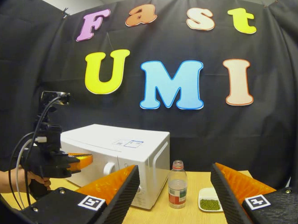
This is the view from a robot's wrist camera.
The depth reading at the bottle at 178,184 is 0.369 m.
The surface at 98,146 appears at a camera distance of 0.435 m.
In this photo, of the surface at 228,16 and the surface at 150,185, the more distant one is the surface at 228,16.
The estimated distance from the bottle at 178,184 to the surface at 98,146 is 0.275 m.
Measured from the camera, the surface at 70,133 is 0.558 m away.
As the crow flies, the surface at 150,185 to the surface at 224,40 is 0.938 m.
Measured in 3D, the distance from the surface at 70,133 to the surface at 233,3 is 1.411 m.
